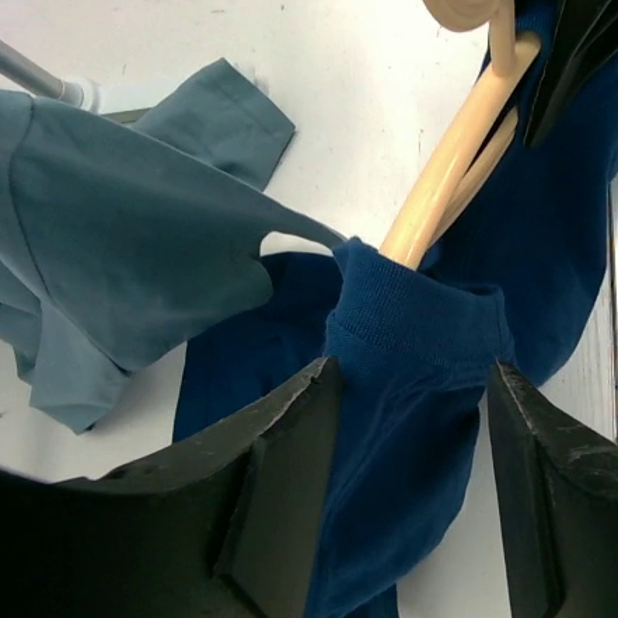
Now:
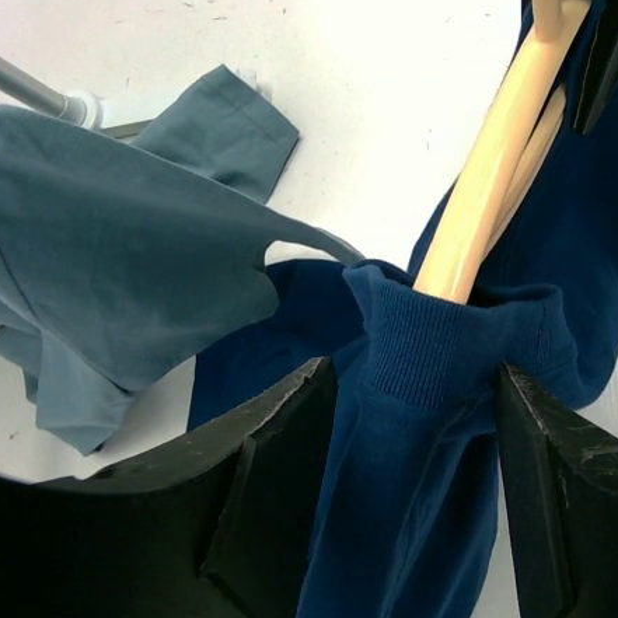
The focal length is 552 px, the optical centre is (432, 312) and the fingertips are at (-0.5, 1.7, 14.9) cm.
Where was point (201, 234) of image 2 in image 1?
[206, 223]
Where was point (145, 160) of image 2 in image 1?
[165, 153]
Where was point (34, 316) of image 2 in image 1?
[48, 295]
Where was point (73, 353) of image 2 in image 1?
[79, 333]
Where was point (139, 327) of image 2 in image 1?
[142, 309]
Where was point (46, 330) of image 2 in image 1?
[56, 309]
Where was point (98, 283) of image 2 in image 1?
[109, 266]
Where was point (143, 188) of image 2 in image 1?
[160, 178]
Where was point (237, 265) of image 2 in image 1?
[235, 254]
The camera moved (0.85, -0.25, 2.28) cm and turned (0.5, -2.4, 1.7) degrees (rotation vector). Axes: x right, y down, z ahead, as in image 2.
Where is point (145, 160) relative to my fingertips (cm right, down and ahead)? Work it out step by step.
Same point in image 1: (165, 153)
Lens distortion: small
With the camera's turn undone = (165, 153) rotated by (-0.5, 2.4, -1.7) degrees = (189, 169)
Shift in x = 189 - 145 = 44 px
Pixels from centre = 189 - 432 = -243 px
Depth = (focal length * move right - pixels from centre * move ahead) / shift = (552 * 0.85 - (-243) * 2.28) / 44 = (469.2 - (-554.04)) / 44 = 1023.24 / 44 = 23.3 cm
Right of the camera ≈ -12.3 cm
Down from the camera ≈ -6.5 cm
Offset = (right, down, depth) - fingertips = (-12.3, -6.5, 23.3) - (-0.5, 1.7, 14.9) = (-11.8, -8.2, 8.4) cm
Would closing now pinch that exact spot? no
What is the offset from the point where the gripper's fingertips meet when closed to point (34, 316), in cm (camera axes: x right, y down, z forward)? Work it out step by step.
Same point in image 1: (48, 295)
Lens distortion: small
With the camera's turn undone = (48, 295) rotated by (-0.5, 2.4, -1.7) degrees = (81, 311)
Shift in x = 81 - 34 = 47 px
Pixels from centre = 81 - 432 = -351 px
Depth = (focal length * move right - pixels from centre * move ahead) / shift = (552 * 0.85 - (-351) * 2.28) / 47 = (469.2 - (-800.28)) / 47 = 1269.48 / 47 = 27.0 cm
Right of the camera ≈ -19.8 cm
Down from the camera ≈ 0.2 cm
Offset = (right, down, depth) - fingertips = (-19.8, 0.2, 27.0) - (-0.5, 1.7, 14.9) = (-19.3, -1.5, 12.1) cm
Would closing now pinch that exact spot? no
